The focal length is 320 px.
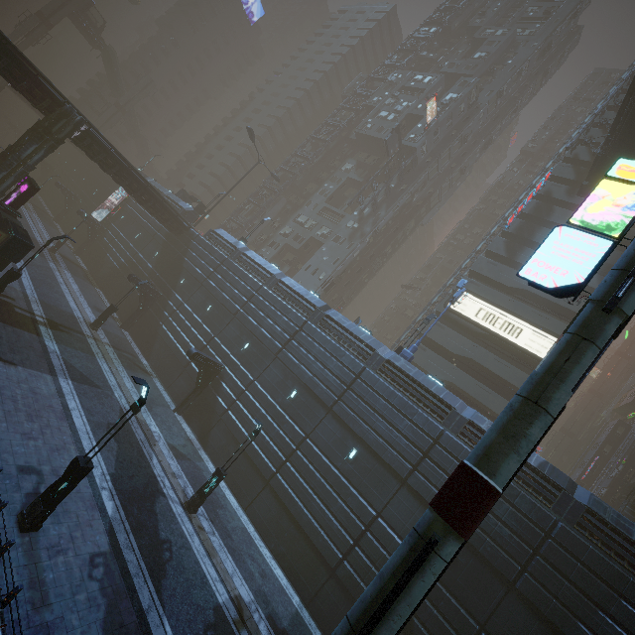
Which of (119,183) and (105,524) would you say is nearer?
(105,524)

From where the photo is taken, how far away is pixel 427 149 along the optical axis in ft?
154

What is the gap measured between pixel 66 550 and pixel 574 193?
4767 centimetres

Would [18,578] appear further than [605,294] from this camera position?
Yes

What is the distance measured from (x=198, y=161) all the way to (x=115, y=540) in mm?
74724

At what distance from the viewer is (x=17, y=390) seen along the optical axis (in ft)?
46.9

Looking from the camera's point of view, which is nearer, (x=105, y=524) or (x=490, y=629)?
(x=105, y=524)

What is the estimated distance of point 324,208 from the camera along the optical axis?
50.8 m

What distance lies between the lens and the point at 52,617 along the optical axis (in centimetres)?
852

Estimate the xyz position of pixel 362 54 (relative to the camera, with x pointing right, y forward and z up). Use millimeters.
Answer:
(10282, 72312, 59997)

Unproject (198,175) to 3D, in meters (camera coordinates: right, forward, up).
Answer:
(-25.32, 67.81, 30.41)

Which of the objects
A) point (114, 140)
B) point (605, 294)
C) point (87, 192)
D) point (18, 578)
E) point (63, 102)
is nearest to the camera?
point (605, 294)

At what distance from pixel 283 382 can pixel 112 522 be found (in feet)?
40.9

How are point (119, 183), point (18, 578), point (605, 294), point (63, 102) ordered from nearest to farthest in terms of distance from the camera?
point (605, 294)
point (18, 578)
point (63, 102)
point (119, 183)

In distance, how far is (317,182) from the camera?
176ft

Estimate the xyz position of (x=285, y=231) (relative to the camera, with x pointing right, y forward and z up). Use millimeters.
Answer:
(-5177, 50969, 13777)

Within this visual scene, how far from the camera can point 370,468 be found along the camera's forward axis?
61.1ft

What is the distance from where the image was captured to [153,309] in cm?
3130

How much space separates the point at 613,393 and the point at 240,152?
285 ft

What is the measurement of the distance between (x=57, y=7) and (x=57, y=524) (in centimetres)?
7529

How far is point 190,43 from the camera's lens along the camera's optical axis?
7531 cm

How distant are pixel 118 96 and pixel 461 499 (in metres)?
84.0

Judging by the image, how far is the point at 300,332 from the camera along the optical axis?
2422 centimetres
